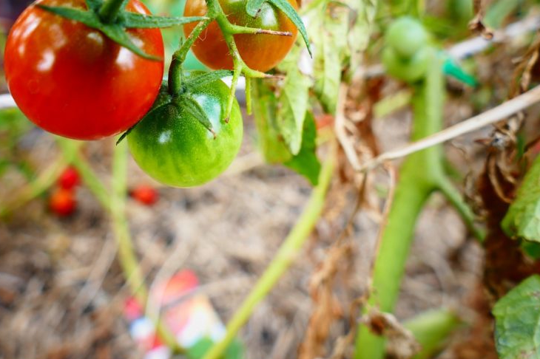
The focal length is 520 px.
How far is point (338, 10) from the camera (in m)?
0.153
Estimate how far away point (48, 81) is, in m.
0.098
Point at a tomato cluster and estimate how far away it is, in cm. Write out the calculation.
Location: (131, 80)
Endpoints: (7, 75), (279, 61)
Size in pixels = sqrt((279 - 7)**2 + (75 - 61)**2) = 272 px
Physical size ~ 5.5 cm
Depth = focal length * physical size / size in pixels = 520 * 5.5 / 272 = 10.5 cm
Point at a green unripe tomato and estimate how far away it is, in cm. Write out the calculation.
Location: (188, 138)
Endpoints: (138, 164), (240, 110)
Size in pixels = sqrt((240 - 138)**2 + (164 - 110)**2) = 115 px
Physical size ~ 2.6 cm
Depth = focal length * physical size / size in pixels = 520 * 2.6 / 115 = 11.8 cm
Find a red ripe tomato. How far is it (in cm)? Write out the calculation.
Location: (81, 69)
Endpoints: (7, 40), (154, 100)
Size in pixels = sqrt((154 - 7)**2 + (100 - 40)**2) = 159 px
Physical size ~ 3.0 cm
Depth = focal length * physical size / size in pixels = 520 * 3.0 / 159 = 9.8 cm
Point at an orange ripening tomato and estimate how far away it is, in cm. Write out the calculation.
Location: (239, 15)
Endpoints: (183, 9), (291, 44)
Size in pixels = sqrt((291 - 183)**2 + (44 - 9)**2) = 114 px
Physical size ~ 2.5 cm
Depth = focal length * physical size / size in pixels = 520 * 2.5 / 114 = 11.4 cm
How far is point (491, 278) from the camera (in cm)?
17.2
